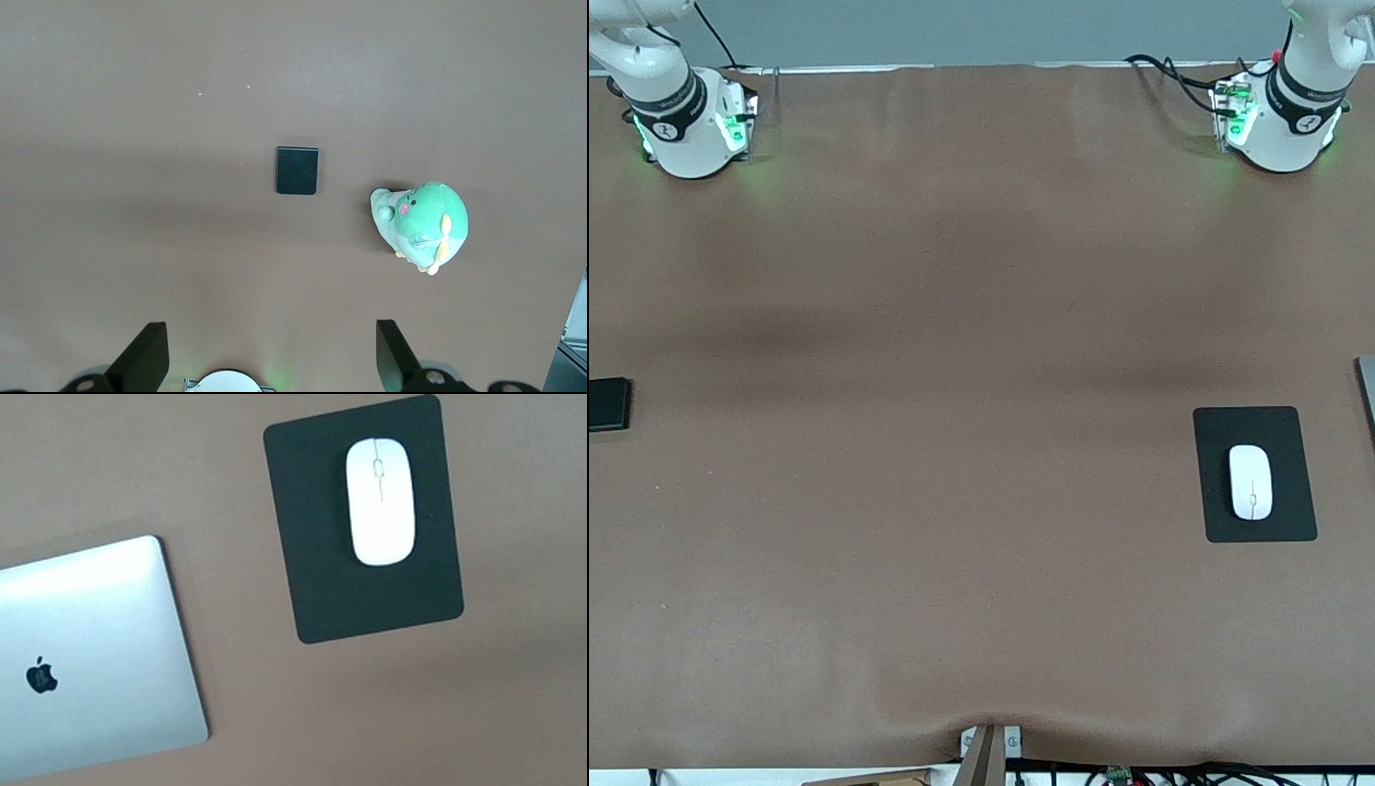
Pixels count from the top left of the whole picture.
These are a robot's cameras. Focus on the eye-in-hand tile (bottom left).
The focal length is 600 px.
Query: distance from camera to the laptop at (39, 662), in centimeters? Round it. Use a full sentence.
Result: Seen from the camera, the laptop at (39, 662) lies at a depth of 60 centimeters.
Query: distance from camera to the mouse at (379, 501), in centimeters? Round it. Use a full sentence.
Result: Seen from the camera, the mouse at (379, 501) lies at a depth of 54 centimeters.
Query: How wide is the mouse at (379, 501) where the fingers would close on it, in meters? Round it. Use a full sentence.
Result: From the image, the width of the mouse at (379, 501) is estimated at 0.06 meters.
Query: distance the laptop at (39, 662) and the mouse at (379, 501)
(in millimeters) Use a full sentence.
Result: From the laptop at (39, 662) to the mouse at (379, 501) it is 367 millimeters.
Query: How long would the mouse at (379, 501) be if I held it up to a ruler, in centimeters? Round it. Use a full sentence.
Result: Based on the photo, the length of the mouse at (379, 501) is estimated at 11 centimeters.
